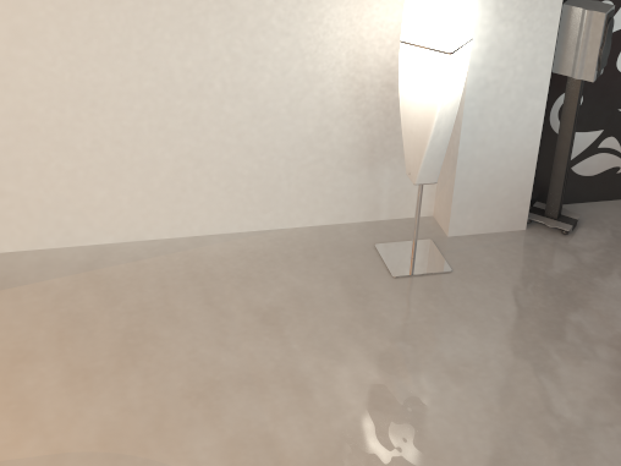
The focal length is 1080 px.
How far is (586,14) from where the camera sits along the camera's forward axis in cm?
465

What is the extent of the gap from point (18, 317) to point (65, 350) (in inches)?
12.0

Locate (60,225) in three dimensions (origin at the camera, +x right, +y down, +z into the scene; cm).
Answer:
(-110, -3, 480)

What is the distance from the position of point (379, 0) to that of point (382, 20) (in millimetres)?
92

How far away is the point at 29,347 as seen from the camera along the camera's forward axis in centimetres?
422

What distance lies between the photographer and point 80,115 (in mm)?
4551

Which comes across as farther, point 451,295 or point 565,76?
point 565,76

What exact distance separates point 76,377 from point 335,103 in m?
1.66

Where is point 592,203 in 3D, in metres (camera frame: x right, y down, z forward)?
(1.42, -0.15, 5.46)

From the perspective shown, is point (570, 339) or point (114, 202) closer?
point (570, 339)

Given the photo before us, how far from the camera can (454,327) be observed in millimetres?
4484

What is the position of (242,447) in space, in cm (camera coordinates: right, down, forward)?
(-23, 73, 381)

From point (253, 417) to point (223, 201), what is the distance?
50.9 inches

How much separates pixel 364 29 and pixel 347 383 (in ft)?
5.08

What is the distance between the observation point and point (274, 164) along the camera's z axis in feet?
16.1

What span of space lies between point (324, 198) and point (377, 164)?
293 mm

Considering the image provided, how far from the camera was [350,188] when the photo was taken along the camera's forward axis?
5.07 metres

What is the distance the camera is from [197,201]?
193 inches

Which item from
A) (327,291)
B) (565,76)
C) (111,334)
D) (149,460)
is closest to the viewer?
(149,460)

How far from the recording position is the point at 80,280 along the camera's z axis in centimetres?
464

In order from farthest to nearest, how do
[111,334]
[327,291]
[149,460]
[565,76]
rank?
[565,76] → [327,291] → [111,334] → [149,460]

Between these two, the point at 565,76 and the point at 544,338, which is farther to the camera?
the point at 565,76

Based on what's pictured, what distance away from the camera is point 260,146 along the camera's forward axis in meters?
4.84
